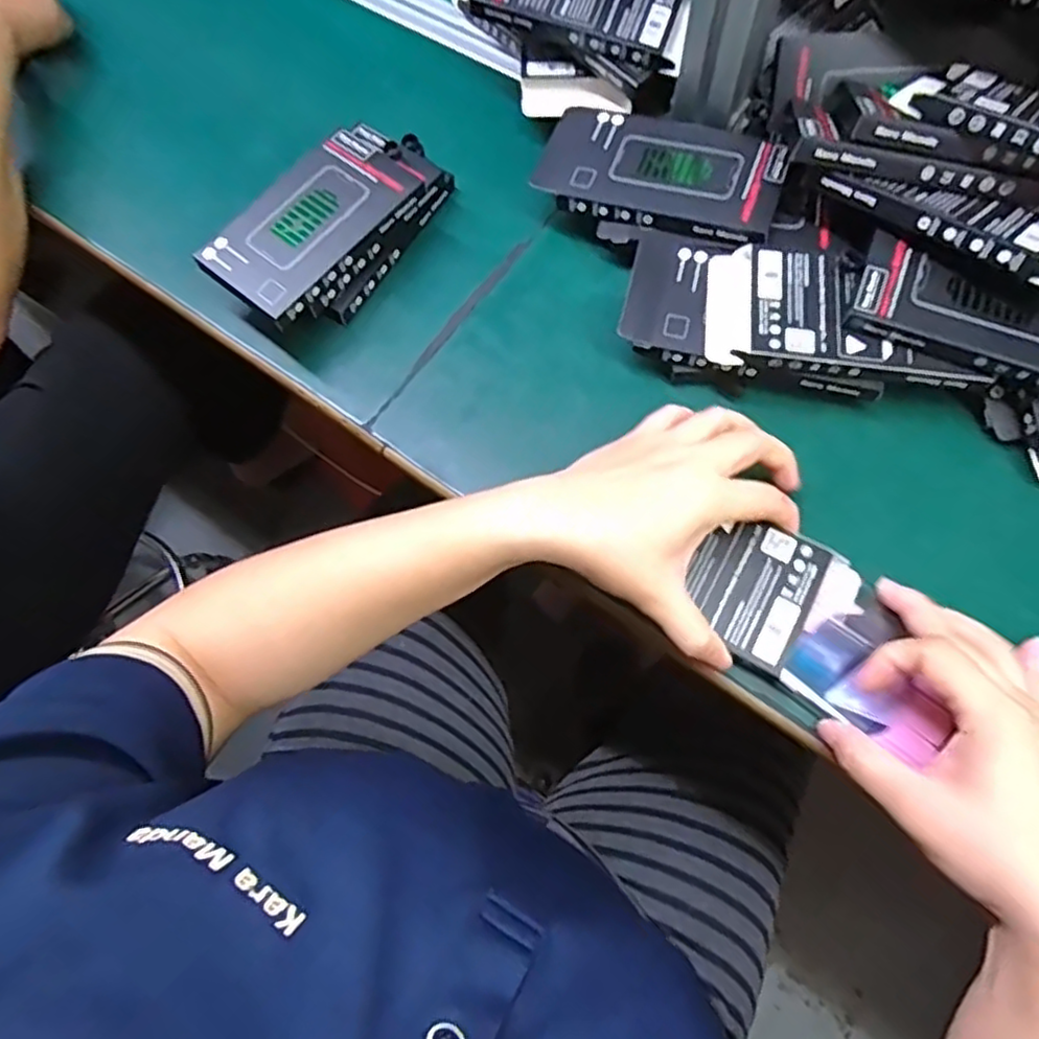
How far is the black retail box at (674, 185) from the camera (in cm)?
45.0
